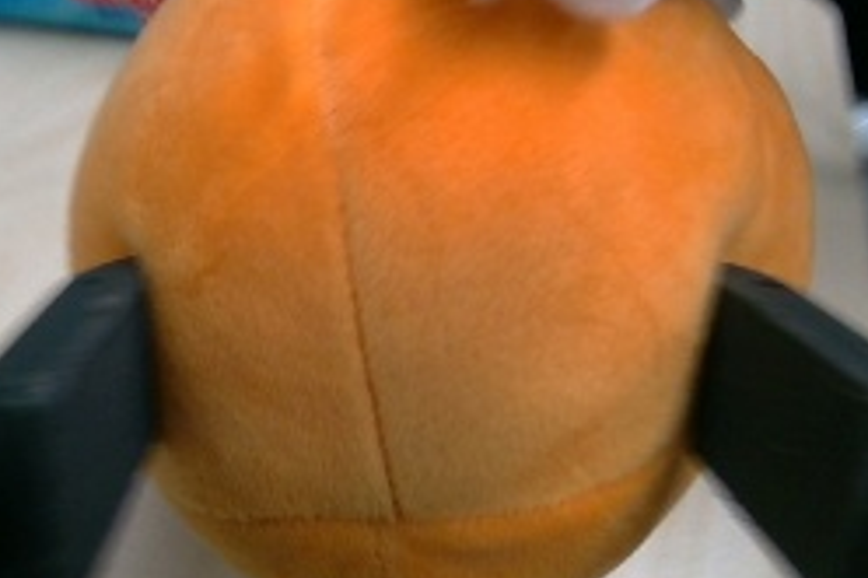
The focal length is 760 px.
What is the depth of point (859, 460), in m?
0.066
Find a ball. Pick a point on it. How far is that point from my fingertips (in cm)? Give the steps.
Where the fingertips would meet: at (414, 303), depth ~ 11.4 cm
Ball: at (432, 289), depth ~ 7.3 cm
Forward = object depth - fingertip depth = 7.3 - 11.4 = -4.1 cm
Right of the fingertips ~ -0.2 cm
Down from the fingertips ~ -0.4 cm
Total distance = sqrt(forward**2 + right**2 + down**2) = sqrt((-4.1)**2 + (-0.2)**2 + (-0.4)**2) = 4.1 cm
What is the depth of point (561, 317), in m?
0.075
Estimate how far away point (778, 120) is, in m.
0.104
